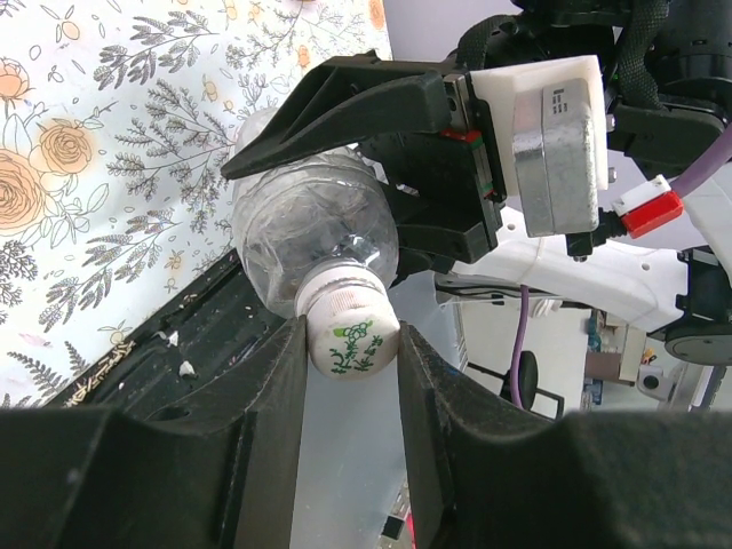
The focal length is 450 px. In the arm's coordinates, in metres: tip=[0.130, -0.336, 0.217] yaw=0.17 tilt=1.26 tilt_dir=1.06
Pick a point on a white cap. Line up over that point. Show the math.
White cap: at (344, 302)
Going straight down, the gripper lands at: (35, 302)
Error right in the picture: about -0.014 m (measured parallel to the ground, though from here the point appears right of the landing spot)
Error up in the picture: about 0.012 m
Picture right, in the arm's axes = (cos(yaw), sin(yaw)) = (cos(0.17), sin(0.17)) = (0.986, 0.169)
Picture up, in the arm's axes = (-sin(yaw), cos(yaw)) = (-0.169, 0.986)
Move = error right * picture right + error up * picture up = -0.014 * (0.986, 0.169) + 0.012 * (-0.169, 0.986) = (-0.016, 0.009) m
Target = tip + move = (0.130, -0.336) + (-0.016, 0.009) = (0.114, -0.327) m
Distance to move = sqrt((-0.016)^2 + 0.009^2) = 0.018 m
Lined up before the move (within 0.02 m)? 0.018 < 0.02, so yes
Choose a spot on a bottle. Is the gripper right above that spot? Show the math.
Bottle: at (316, 243)
Going straight down, the gripper lands at: (35, 302)
Error right in the picture: about 0.014 m
Error up in the picture: about 0.031 m
Picture right, in the arm's axes = (cos(yaw), sin(yaw)) = (cos(0.17), sin(0.17)) = (0.986, 0.169)
Picture up, in the arm's axes = (-sin(yaw), cos(yaw)) = (-0.169, 0.986)
Move = error right * picture right + error up * picture up = 0.014 * (0.986, 0.169) + 0.031 * (-0.169, 0.986) = (0.009, 0.033) m
Target = tip + move = (0.130, -0.336) + (0.009, 0.033) = (0.139, -0.303) m
Distance to move = sqrt(0.009^2 + 0.033^2) = 0.034 m
Lined up (within 0.02 m)? 0.034 >= 0.02, so no
